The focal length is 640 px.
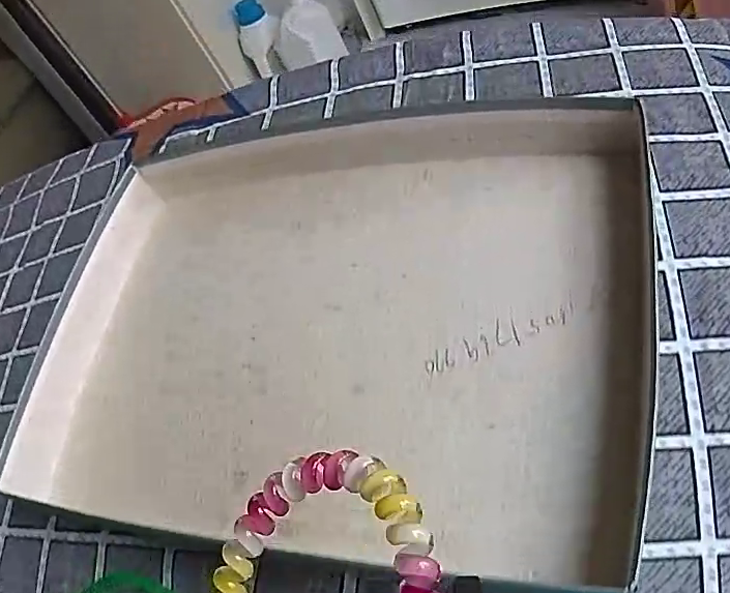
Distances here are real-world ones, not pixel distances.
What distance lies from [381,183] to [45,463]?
0.225m

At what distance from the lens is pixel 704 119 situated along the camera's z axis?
28.2cm

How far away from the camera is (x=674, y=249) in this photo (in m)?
0.247

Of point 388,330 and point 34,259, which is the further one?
point 34,259

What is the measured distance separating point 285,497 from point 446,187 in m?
0.201

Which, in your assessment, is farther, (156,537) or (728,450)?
(156,537)

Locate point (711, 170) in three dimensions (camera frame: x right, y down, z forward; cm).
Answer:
(15.8, -6.7, 26.3)

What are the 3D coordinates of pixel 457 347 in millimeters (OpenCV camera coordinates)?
(36, 20, 251)

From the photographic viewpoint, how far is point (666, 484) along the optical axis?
0.639 feet

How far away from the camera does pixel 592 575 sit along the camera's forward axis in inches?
7.24

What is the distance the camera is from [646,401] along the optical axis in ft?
0.611

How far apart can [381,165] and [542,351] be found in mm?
142

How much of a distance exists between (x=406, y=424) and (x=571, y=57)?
0.236 metres

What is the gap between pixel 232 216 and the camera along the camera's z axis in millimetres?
352

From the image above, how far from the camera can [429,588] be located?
115 millimetres

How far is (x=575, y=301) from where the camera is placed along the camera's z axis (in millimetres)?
245

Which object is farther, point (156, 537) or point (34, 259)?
point (34, 259)

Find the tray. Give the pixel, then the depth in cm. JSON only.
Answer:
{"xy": [646, 355], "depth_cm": 20.0}
